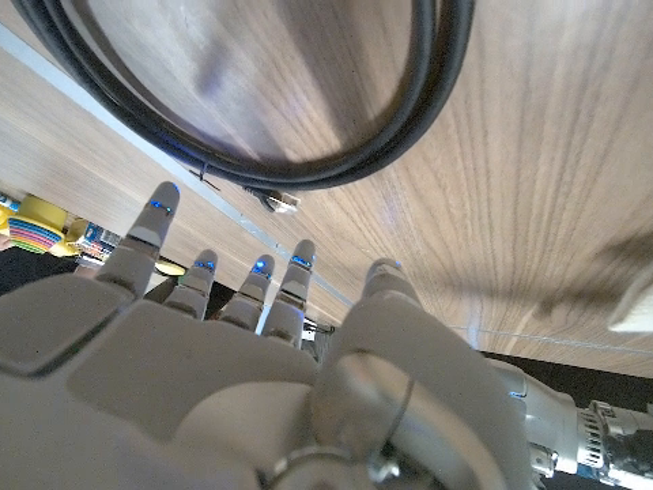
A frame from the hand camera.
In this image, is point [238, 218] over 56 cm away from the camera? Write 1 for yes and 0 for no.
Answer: 0
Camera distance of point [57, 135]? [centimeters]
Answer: 20.2 cm
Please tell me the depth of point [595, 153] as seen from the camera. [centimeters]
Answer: 15.2 cm
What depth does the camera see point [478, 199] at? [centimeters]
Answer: 19.7 cm
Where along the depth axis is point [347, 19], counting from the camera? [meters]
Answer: 0.109 m
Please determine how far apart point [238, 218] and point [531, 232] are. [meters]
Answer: 0.232 m
